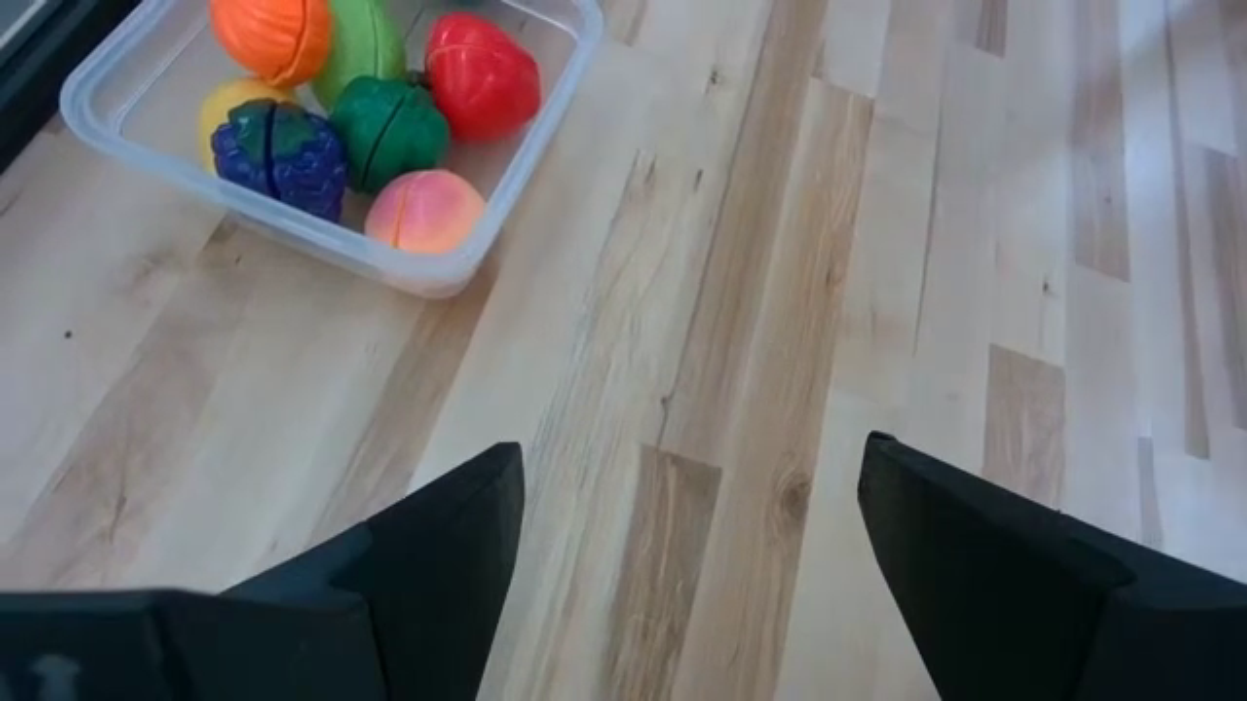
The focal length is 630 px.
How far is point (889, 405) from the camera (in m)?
0.323
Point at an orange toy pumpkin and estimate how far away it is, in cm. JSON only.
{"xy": [269, 30], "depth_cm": 25.8}
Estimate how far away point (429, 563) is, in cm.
7.1
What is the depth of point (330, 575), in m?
0.063
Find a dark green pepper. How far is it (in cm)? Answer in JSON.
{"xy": [392, 127], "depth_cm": 26.8}
